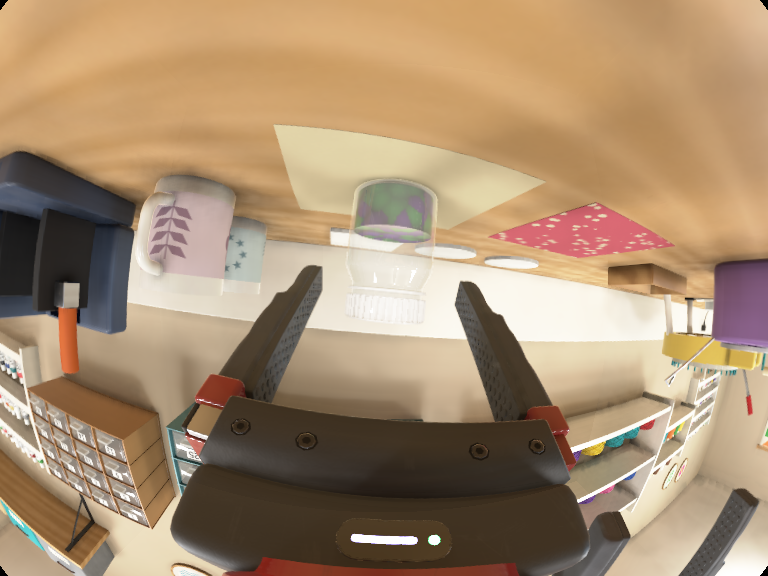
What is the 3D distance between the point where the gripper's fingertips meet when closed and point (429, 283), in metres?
0.37

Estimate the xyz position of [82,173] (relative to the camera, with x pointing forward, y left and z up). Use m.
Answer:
(0.138, 0.273, 0.104)

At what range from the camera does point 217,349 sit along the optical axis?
495mm

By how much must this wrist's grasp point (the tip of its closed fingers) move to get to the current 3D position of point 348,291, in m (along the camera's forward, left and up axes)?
(0.336, 0.067, -0.007)

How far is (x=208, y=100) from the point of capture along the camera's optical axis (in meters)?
0.09

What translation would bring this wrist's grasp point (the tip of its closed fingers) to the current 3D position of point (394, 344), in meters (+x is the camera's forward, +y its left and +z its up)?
(0.390, -0.017, -0.113)

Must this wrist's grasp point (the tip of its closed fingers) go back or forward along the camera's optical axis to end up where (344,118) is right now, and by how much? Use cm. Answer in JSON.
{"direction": "back", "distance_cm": 5.2}

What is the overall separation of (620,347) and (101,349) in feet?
4.83

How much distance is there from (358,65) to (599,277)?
0.61 metres

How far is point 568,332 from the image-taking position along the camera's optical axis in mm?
596

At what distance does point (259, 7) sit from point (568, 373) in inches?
34.03

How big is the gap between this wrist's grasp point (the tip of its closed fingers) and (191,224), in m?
0.16

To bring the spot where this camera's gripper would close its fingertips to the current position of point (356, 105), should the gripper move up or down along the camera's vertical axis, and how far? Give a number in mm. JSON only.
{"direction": "up", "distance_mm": 77}

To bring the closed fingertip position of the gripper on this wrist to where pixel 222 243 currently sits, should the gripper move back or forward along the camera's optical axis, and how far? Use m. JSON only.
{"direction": "forward", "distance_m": 0.048}

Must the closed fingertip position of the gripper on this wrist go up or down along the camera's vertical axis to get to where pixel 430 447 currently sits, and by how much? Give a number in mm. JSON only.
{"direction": "down", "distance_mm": 35}

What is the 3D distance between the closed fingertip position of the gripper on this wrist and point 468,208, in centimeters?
11.0

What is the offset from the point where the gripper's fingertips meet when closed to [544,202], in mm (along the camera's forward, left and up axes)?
(14, -115, 62)

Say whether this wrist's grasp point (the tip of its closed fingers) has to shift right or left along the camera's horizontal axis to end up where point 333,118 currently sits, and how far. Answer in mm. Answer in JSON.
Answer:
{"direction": "left", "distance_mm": 27}

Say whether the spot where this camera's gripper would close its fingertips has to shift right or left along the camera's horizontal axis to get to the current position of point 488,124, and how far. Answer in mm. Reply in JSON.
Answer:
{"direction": "right", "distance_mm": 43}

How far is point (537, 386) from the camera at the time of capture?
3.37 inches
